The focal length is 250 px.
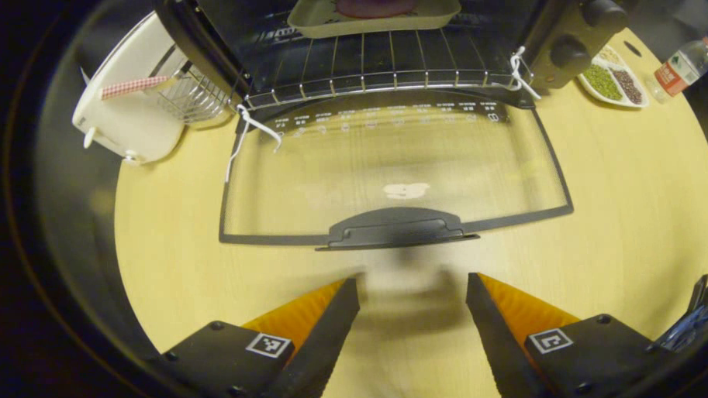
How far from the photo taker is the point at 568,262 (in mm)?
147

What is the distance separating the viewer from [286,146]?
8.97 inches

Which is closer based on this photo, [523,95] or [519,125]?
[523,95]

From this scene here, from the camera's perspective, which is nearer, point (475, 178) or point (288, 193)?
point (475, 178)

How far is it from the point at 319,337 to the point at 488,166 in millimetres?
188

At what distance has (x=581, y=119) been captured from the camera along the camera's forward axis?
0.170 metres

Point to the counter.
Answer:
[623, 199]

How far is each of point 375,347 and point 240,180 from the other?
20.9cm

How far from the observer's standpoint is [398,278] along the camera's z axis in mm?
180

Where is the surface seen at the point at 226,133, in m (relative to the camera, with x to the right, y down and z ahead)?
(-0.156, -0.081, 0.258)

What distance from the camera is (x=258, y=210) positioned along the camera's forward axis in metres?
0.218

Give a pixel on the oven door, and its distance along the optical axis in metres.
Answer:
[397,167], 0.201 metres

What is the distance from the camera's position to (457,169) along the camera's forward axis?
0.621 ft

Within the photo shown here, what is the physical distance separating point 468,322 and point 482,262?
0.058m

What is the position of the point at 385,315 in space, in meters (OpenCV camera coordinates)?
(0.020, 0.104, 0.174)

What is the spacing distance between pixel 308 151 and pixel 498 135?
176 millimetres

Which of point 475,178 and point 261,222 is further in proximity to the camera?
point 261,222

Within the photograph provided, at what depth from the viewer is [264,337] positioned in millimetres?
82

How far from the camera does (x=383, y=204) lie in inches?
7.65

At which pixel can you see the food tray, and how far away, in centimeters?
(372,4), 17.2 centimeters
